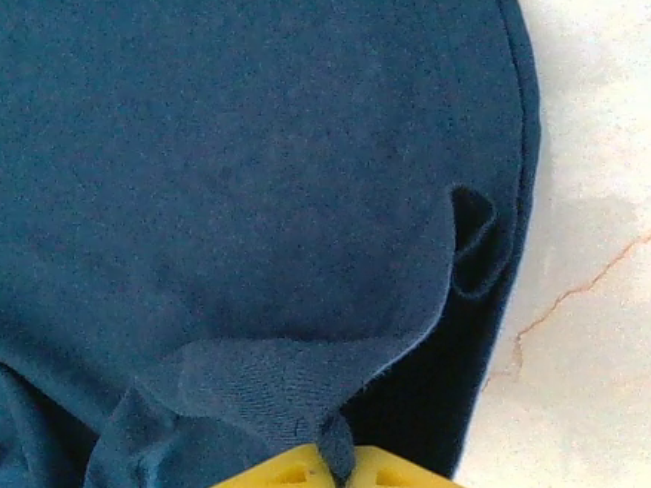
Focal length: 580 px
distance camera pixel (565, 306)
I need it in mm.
179 mm
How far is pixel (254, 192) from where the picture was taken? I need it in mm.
217 mm
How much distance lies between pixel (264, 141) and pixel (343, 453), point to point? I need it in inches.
5.9 in
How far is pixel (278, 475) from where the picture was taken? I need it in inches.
3.1 in
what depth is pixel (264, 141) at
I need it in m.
0.215 m
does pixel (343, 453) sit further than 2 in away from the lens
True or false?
true
